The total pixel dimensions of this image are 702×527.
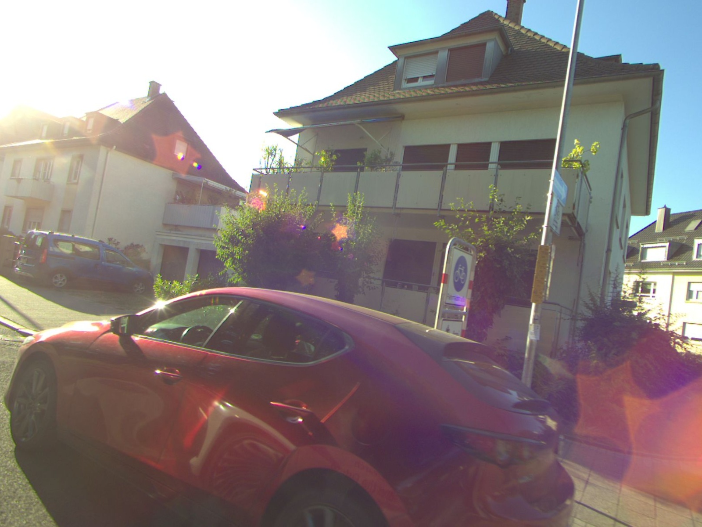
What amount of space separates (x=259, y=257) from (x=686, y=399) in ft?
28.7

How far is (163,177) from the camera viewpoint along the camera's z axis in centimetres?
2726

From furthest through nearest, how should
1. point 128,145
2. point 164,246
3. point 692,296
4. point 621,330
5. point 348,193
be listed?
point 692,296 → point 128,145 → point 164,246 → point 348,193 → point 621,330

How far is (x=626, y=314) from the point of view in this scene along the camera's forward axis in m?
6.98

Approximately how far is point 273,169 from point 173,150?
18.0m

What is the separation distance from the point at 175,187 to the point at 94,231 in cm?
544

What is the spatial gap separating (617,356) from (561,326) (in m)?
1.65

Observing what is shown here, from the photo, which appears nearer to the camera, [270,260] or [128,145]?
[270,260]

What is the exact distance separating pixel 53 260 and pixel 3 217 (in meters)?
20.9

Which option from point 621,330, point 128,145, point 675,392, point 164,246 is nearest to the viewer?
point 621,330

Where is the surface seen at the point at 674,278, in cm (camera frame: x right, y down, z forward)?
(2678, 116, 3405)

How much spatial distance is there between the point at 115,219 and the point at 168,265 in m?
7.67

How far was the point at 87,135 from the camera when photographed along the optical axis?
26.8 m

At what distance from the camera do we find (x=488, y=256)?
7.59 metres

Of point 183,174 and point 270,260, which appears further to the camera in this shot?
point 183,174

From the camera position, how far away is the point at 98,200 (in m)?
24.4

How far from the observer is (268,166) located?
13909 mm

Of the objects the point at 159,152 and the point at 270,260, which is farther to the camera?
the point at 159,152

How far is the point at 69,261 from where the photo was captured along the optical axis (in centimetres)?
1523

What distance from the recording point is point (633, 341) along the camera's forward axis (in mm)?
6521

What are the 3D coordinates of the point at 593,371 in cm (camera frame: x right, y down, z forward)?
(365, 156, 623)

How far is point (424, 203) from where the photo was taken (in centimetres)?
1000

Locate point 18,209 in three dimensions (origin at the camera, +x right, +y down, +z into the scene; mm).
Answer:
(-21148, -3271, 29283)
